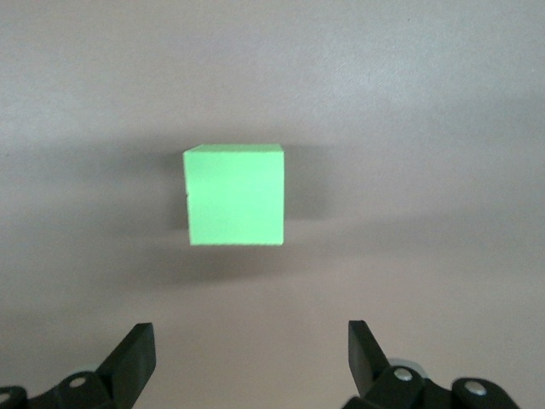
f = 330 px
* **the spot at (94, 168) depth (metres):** 0.261
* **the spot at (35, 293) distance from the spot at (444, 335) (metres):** 0.377
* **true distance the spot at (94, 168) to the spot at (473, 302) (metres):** 0.348
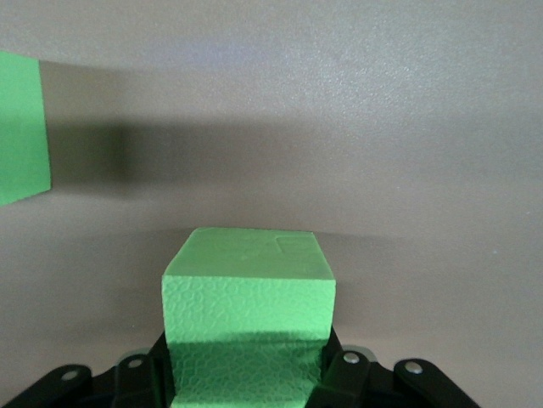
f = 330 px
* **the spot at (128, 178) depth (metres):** 0.160
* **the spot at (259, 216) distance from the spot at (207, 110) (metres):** 0.056
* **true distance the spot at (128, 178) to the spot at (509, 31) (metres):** 0.186
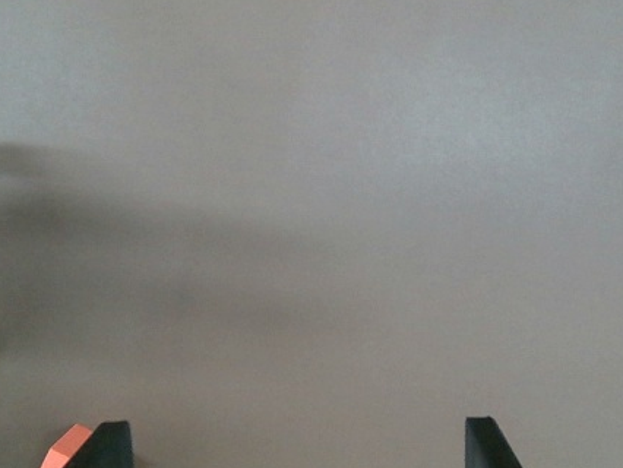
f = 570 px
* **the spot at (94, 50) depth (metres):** 0.638
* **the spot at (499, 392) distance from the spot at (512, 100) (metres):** 0.329
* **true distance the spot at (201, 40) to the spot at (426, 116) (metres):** 0.262
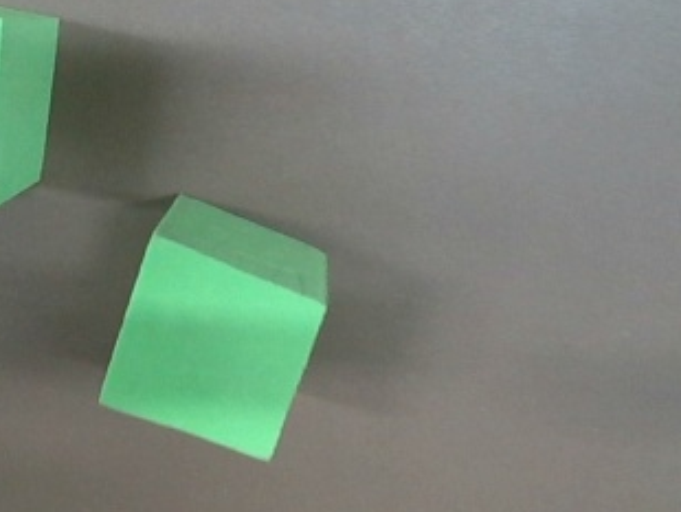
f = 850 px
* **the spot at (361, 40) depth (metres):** 0.300
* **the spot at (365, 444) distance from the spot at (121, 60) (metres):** 0.176
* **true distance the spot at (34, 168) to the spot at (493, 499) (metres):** 0.223
